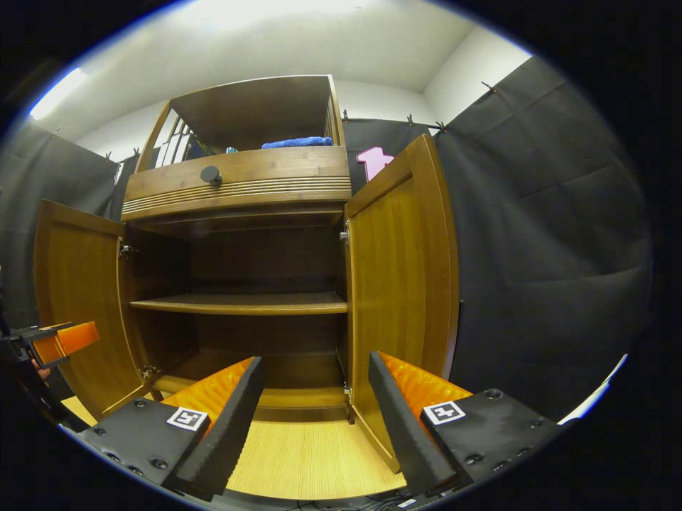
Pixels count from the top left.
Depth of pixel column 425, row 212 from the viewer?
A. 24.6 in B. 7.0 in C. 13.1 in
B
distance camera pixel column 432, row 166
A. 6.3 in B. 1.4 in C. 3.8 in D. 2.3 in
A
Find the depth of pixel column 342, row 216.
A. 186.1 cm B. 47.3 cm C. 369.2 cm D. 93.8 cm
B
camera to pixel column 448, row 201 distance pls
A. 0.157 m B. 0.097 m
A
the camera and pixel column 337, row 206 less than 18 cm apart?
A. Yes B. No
B
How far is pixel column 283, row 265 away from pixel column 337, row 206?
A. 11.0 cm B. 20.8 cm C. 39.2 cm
C
